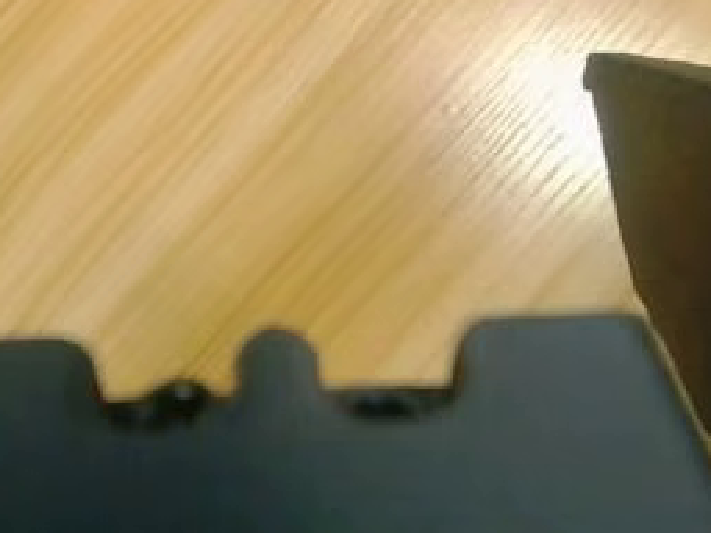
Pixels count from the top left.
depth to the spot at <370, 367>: 10.5 in
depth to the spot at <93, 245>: 10.1 in
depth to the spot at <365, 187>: 10.4 in
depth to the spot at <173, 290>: 10.2 in
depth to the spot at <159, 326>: 10.2 in
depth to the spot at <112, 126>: 10.1 in
